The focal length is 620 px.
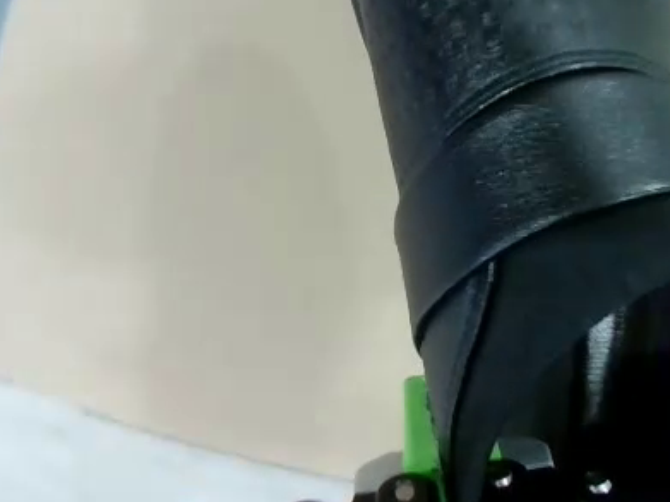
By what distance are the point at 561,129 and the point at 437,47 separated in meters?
0.026

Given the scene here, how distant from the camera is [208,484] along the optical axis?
164.4cm

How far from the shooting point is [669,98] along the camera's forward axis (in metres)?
0.086

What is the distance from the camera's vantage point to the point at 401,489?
0.103 m

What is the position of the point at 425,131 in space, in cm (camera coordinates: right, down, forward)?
(1.5, -2.0, 10.0)

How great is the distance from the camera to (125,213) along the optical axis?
31.7 centimetres

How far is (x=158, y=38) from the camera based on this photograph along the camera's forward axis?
0.911 feet

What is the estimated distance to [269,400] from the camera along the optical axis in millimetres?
383

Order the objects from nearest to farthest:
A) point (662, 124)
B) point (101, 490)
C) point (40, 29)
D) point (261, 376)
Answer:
1. point (662, 124)
2. point (40, 29)
3. point (261, 376)
4. point (101, 490)

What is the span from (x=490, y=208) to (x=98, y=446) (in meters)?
1.703

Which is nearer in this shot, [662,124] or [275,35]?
[662,124]

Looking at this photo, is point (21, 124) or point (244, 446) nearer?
point (21, 124)

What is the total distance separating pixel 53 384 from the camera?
366mm

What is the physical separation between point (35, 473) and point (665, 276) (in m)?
1.889

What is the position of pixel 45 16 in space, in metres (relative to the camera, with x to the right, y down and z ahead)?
(-0.144, -0.111, 0.266)

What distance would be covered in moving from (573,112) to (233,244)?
26.2cm

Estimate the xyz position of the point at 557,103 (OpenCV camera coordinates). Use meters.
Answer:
(0.033, -0.022, 0.086)

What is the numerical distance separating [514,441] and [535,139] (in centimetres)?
6.1

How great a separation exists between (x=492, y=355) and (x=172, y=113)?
0.247 m

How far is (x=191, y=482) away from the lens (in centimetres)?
163.8

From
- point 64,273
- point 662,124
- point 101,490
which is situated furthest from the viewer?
point 101,490

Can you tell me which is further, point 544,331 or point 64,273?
point 64,273

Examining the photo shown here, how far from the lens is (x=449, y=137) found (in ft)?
0.313
